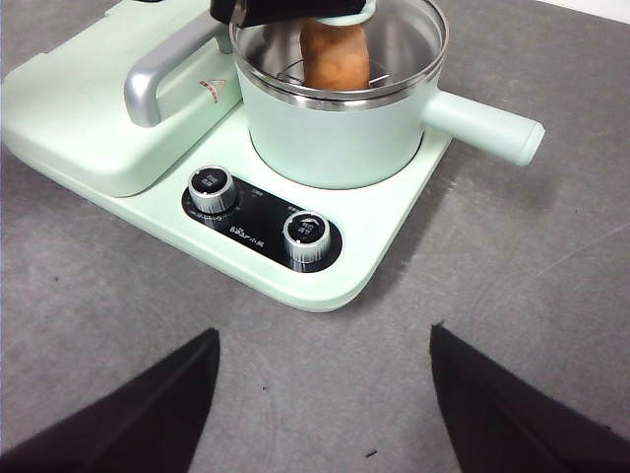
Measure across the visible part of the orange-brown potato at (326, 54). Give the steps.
True size ≈ 5.0 cm
Edge pixels: (302, 54), (368, 54)
Size in the image = 368 - 302 = 66 px
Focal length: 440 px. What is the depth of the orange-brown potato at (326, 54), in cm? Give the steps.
Depth = focal length × true size / size in the image = 440 × 5.0 / 66 = 33.3 cm
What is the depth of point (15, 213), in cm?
41.1
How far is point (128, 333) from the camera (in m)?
0.345
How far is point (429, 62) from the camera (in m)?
0.331
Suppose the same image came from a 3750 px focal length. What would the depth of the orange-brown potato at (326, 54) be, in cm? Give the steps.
Depth = focal length × true size / size in the image = 3750 × 5.0 / 66 = 284.1 cm
